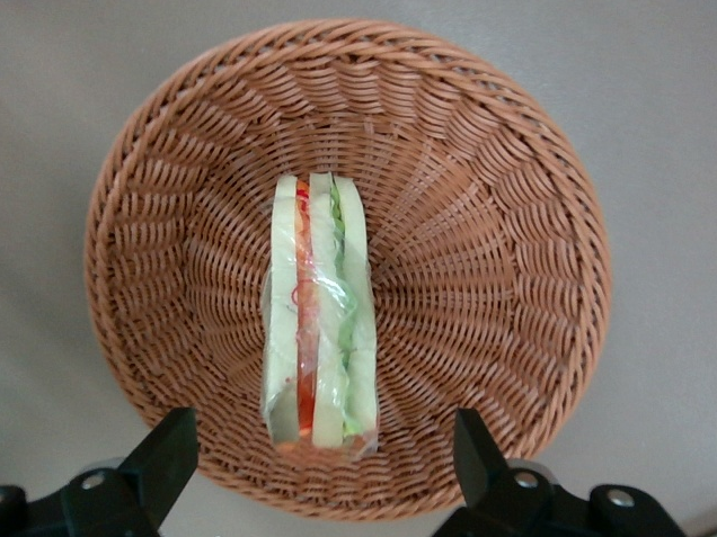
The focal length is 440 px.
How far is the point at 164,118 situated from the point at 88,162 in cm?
10.9

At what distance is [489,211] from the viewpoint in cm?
25.9

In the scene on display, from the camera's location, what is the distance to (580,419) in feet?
0.988

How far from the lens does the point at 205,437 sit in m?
0.289

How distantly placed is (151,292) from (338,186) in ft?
0.458

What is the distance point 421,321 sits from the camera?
286 mm

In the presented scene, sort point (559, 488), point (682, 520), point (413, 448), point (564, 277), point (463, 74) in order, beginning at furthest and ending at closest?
point (682, 520), point (413, 448), point (564, 277), point (463, 74), point (559, 488)

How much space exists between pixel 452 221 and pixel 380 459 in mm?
167

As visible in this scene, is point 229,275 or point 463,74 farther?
point 229,275

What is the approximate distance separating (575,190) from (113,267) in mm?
258

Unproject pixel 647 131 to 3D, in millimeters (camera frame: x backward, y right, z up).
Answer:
(-248, 166, 79)

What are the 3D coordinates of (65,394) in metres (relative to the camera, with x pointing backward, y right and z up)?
(-0.350, -0.235, -0.102)

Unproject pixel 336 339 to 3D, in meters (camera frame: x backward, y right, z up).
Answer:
(-0.195, -0.010, -0.032)

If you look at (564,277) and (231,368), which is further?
(231,368)

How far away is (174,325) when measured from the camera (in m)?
0.292

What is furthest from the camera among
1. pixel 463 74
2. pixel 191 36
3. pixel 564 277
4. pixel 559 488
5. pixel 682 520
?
pixel 682 520

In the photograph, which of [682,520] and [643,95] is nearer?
[643,95]

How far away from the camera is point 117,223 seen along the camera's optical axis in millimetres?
250

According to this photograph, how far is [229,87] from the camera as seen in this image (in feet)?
0.735

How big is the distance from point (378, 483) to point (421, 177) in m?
0.200

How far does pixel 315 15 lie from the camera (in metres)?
0.254

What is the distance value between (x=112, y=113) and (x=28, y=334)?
189 mm

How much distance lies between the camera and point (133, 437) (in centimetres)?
35.4
